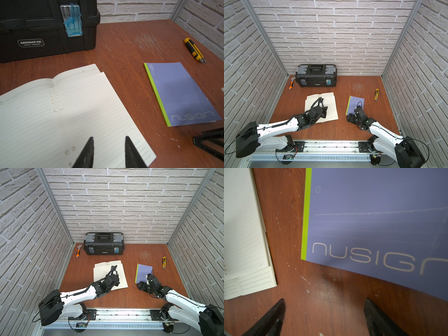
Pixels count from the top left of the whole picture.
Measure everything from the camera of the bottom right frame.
The z-distance from the camera to the purple notebook located at x=384, y=218 is 8.7 centimetres.
Looking through the camera, the spot at pixel x=283, y=229 is about 13.5 centimetres away.
The spot at pixel x=434, y=173 lies at roughly 7.4 centimetres from the camera.
The distance between the lens and the spot at pixel x=346, y=304 is 10.6 centimetres.
The spot at pixel x=230, y=324 appears at a camera distance of 22.8 centimetres.
Measured from the camera, the spot at pixel x=433, y=330 is 8.3 centimetres away.
From where the picture was taken, the spot at pixel x=345, y=303 is about 10.6 centimetres away.
In this image, the depth of the spot at pixel x=252, y=216 is roughly 15.8 centimetres.
